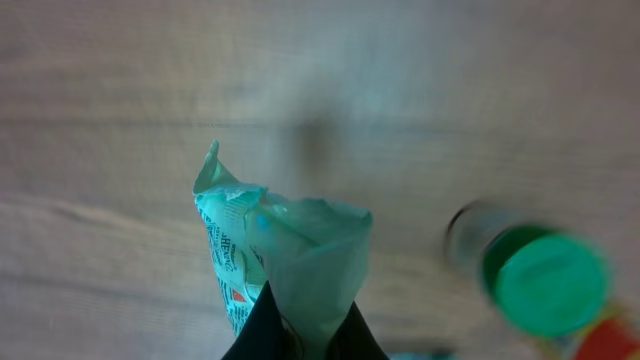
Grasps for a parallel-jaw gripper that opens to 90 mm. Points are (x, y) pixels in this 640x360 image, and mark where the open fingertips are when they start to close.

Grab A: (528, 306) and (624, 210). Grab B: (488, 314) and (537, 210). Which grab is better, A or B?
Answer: B

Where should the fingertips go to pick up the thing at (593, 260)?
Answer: [[481, 313], [572, 219]]

